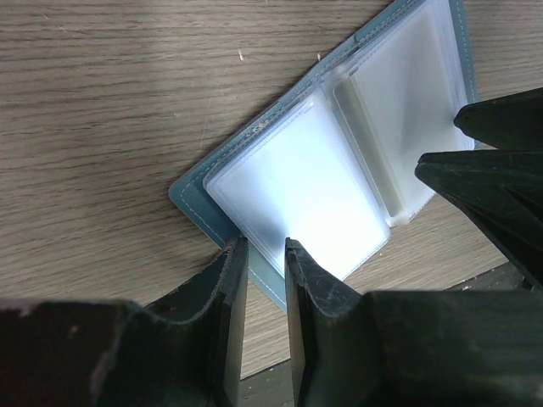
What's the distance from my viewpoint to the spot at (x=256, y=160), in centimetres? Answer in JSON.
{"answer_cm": 13.2}
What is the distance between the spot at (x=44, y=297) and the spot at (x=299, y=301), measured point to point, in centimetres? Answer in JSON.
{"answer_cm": 10.6}
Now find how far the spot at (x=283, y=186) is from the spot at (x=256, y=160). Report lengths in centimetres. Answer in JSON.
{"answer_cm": 1.8}
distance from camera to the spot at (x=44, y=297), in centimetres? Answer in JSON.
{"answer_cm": 12.7}
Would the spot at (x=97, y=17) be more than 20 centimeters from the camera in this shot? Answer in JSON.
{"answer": false}
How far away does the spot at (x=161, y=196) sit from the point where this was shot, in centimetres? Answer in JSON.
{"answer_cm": 13.1}
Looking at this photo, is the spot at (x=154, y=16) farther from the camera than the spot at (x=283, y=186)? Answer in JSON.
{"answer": false}
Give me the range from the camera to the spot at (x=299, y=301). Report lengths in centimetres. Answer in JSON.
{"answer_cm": 8.0}
